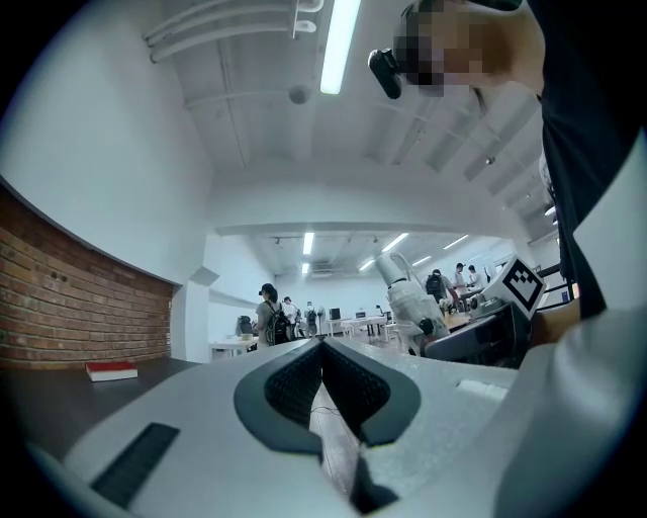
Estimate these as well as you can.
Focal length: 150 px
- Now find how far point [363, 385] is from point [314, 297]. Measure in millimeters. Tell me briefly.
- Point [314, 297] and point [363, 385] sit about 5207 mm from each other.
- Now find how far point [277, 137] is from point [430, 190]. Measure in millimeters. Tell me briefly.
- Point [430, 190] and point [277, 137] sit about 2727 mm from each other.
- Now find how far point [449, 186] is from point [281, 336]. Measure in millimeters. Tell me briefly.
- Point [281, 336] and point [449, 186] sit about 4220 mm from each other.
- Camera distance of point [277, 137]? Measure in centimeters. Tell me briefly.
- The distance between the lens and point [277, 137] is 174.6 cm.
